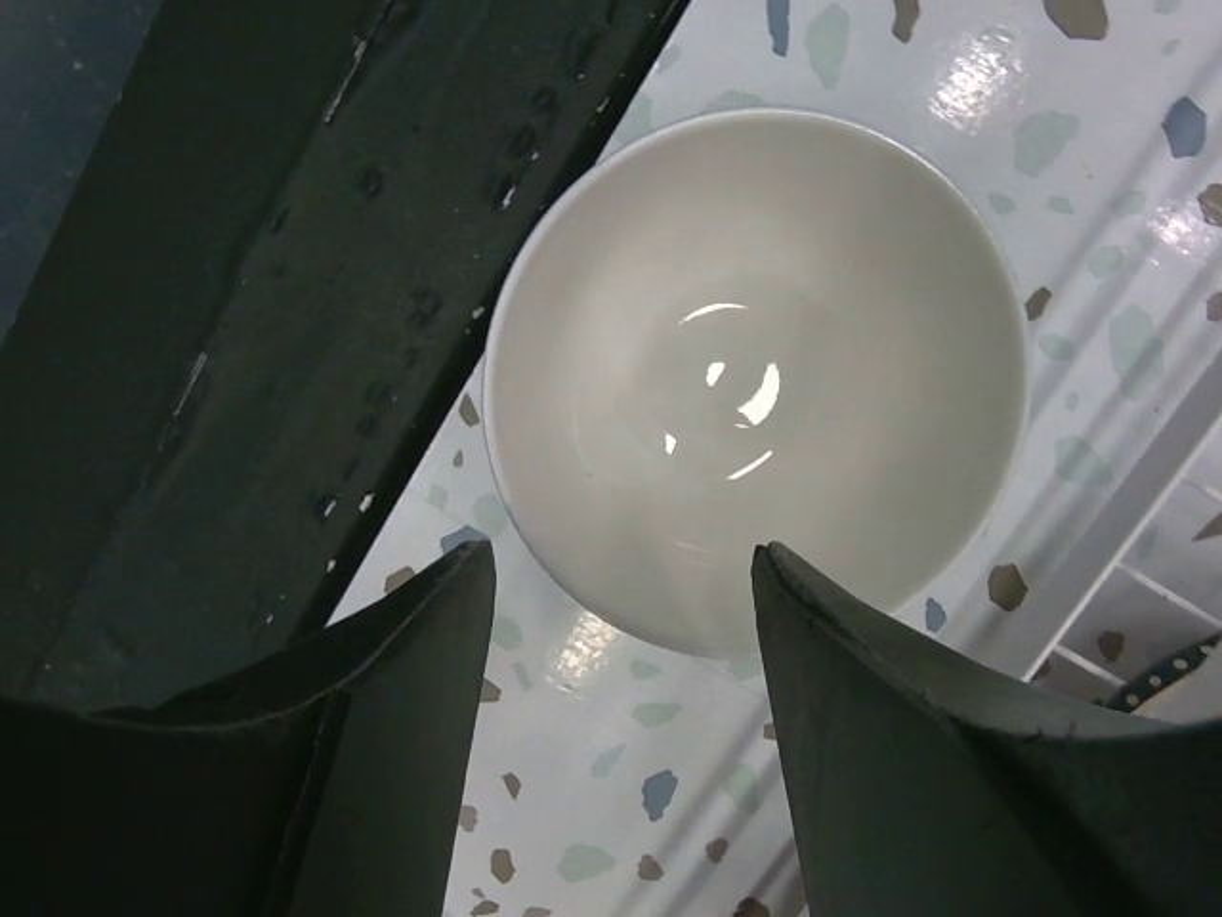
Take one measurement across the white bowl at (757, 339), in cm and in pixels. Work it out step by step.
Physical size ~ 11.4 cm
Edge pixels: (492, 452), (1014, 300)
Apparent size = sqrt((1014 - 492)**2 + (452 - 300)**2) = 544 px
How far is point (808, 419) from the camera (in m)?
0.22
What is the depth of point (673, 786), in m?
0.25
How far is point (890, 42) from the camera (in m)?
0.20
